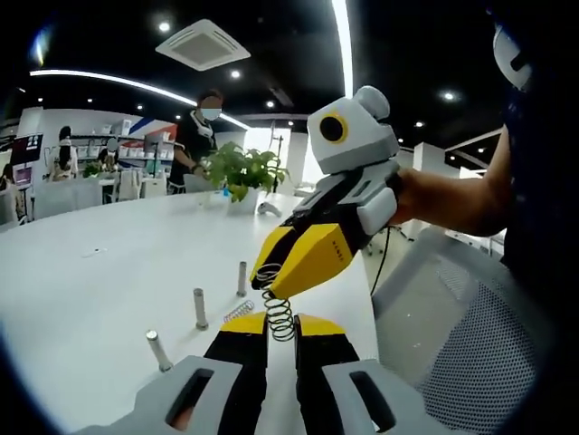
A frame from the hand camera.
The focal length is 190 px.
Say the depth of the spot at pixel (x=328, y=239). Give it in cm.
9.6 centimeters

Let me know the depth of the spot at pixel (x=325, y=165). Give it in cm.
17.5 centimeters

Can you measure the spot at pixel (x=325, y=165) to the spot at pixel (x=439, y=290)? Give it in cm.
23.7 centimeters

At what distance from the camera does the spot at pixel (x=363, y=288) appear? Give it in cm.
35.0 centimeters

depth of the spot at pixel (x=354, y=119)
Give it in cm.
13.3 centimeters

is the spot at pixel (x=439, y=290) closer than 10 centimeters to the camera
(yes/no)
no

